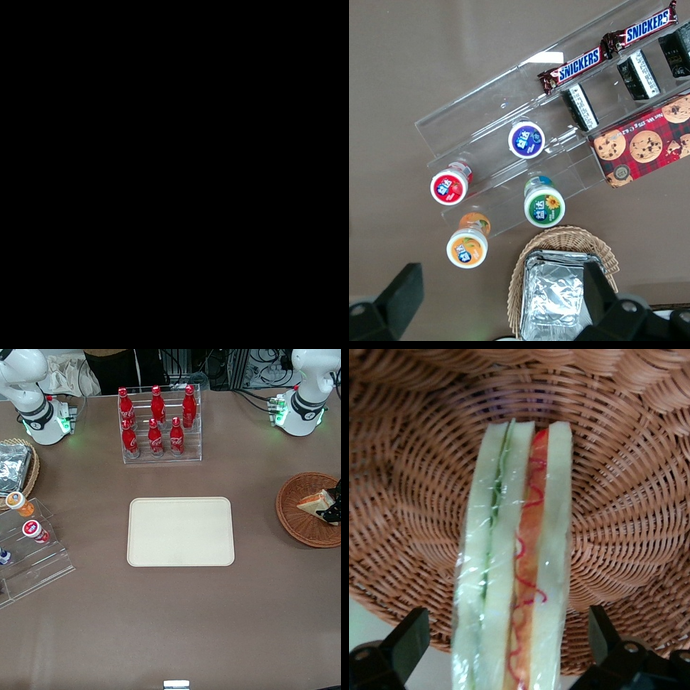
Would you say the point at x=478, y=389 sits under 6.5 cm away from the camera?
no
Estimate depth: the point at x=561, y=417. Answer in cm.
about 15.1 cm
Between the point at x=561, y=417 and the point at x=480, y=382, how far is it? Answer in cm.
about 4.7 cm
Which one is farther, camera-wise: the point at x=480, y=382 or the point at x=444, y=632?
the point at x=444, y=632
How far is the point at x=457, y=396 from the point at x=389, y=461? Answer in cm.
about 7.1 cm
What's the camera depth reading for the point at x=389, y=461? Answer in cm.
about 19.3 cm
